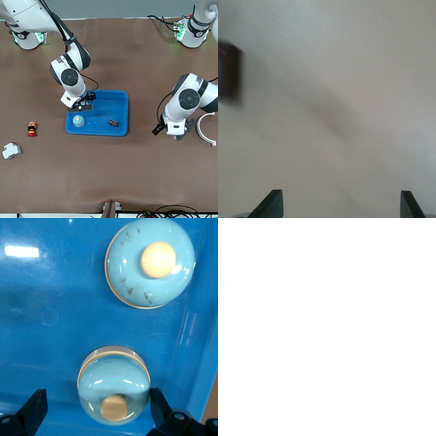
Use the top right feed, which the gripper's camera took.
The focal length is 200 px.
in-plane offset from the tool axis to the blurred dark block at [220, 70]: left: 0.13 m, up: 0.12 m
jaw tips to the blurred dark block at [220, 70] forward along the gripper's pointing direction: 0.06 m
